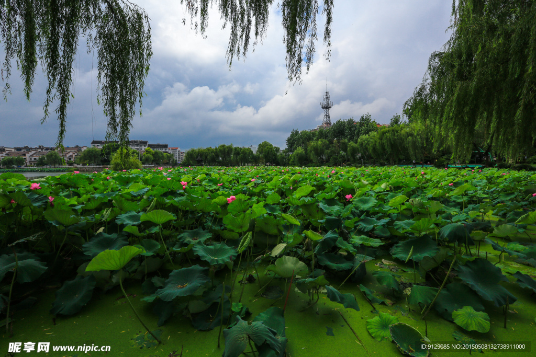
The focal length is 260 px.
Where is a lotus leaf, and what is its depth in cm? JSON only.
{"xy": [486, 281], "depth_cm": 195.0}
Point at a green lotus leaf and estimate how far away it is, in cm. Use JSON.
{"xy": [181, 284], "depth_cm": 182.1}
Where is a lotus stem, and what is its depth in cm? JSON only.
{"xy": [10, 291], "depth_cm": 168.8}
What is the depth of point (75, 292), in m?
1.947
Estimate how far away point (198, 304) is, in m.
1.810
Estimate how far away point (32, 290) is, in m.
1.963
